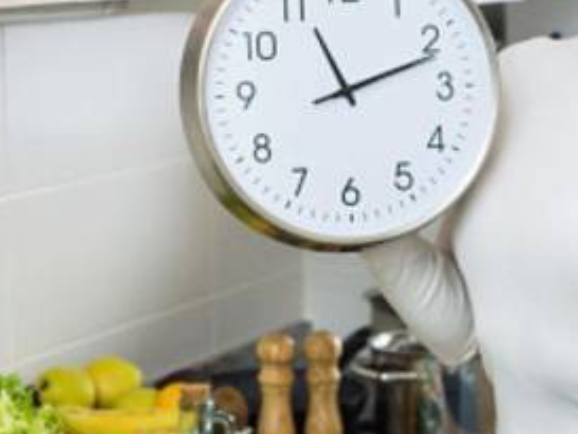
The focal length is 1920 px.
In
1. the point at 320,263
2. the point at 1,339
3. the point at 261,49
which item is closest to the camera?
the point at 261,49

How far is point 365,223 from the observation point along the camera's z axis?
1.63 m

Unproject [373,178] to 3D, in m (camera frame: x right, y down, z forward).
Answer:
(0.07, -0.03, 1.63)

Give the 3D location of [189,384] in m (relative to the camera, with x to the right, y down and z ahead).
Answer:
(-0.13, 0.22, 2.49)

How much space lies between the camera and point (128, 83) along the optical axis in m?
2.68

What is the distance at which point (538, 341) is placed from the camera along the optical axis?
64.4 inches

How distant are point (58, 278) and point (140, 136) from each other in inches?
11.0

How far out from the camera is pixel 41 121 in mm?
2498

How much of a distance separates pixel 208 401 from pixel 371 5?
0.82 metres

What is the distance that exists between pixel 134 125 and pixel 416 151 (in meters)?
1.11

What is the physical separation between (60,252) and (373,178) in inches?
39.2

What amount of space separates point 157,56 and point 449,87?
1133 mm

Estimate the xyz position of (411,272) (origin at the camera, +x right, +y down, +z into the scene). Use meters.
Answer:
(0.11, 0.05, 1.70)

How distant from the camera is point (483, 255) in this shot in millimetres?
1664

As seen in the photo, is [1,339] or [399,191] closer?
[399,191]

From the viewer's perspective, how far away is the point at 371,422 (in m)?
2.67

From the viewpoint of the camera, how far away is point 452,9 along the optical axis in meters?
1.66

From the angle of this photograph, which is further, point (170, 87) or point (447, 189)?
point (170, 87)

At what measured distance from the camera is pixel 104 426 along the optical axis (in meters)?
2.37

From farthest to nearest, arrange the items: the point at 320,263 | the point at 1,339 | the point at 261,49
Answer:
the point at 320,263, the point at 1,339, the point at 261,49

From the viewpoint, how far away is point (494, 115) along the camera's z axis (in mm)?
1652

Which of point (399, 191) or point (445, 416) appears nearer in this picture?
point (399, 191)

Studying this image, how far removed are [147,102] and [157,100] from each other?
27mm
